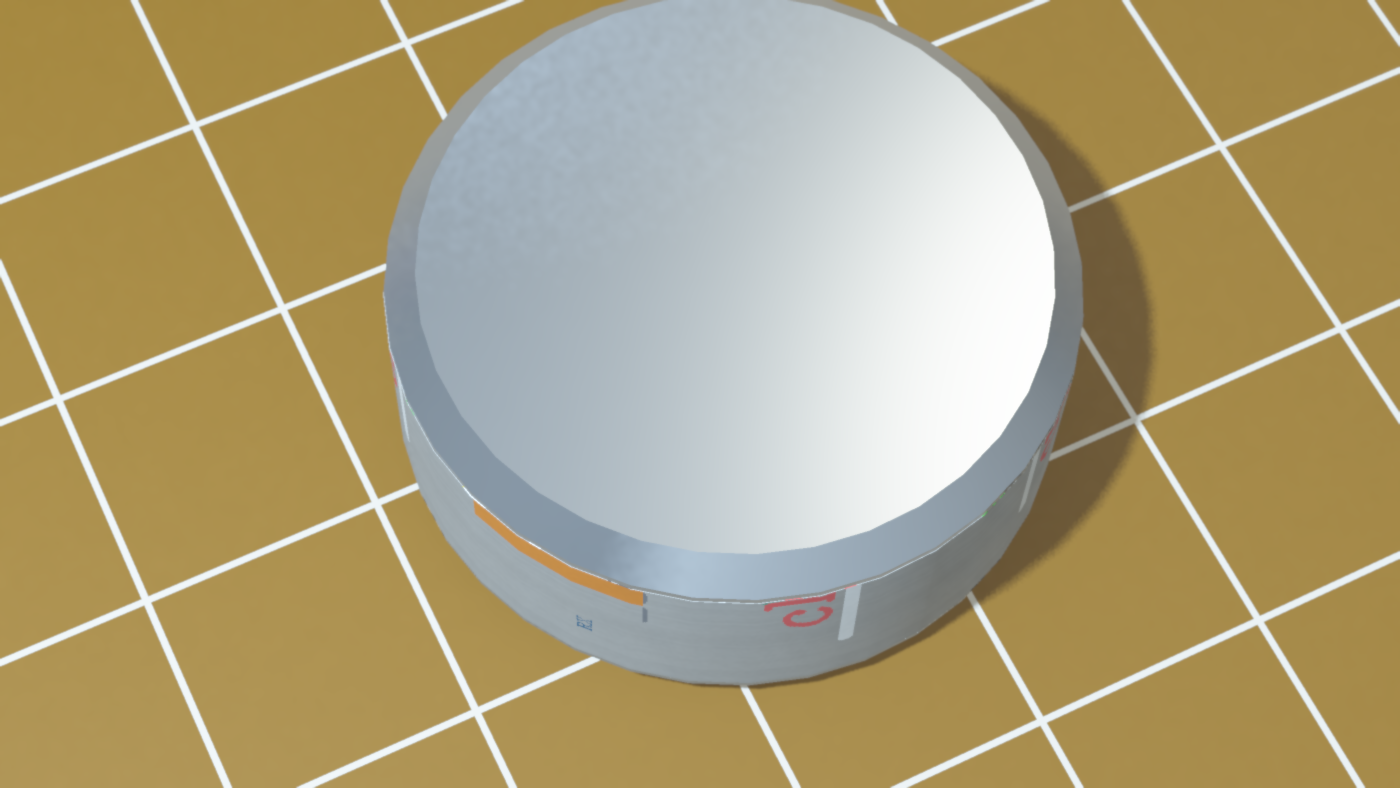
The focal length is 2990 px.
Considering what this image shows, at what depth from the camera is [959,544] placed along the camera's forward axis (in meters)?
0.353

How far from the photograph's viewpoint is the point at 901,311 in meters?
0.357

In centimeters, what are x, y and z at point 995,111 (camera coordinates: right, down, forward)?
(3.7, -3.5, 37.1)

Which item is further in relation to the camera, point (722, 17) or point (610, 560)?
point (722, 17)

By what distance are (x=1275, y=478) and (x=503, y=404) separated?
4.12 inches

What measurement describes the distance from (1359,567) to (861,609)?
71mm

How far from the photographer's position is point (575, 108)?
0.369 m

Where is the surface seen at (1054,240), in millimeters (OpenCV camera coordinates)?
(43, -19, 363)

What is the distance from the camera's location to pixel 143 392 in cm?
38.9

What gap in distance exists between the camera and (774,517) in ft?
1.131

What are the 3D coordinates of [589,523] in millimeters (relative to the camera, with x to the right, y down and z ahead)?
(-13, 15, 344)

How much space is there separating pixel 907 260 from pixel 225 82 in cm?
10.7

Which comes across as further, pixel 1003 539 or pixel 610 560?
pixel 1003 539

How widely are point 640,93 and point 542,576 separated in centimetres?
6.2

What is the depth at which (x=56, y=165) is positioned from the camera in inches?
15.93

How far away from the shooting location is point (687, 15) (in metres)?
0.376

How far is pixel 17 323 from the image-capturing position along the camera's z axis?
0.394 meters

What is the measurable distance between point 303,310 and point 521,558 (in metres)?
0.060

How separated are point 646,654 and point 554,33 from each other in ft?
0.260

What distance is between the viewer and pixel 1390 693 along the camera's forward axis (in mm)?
374
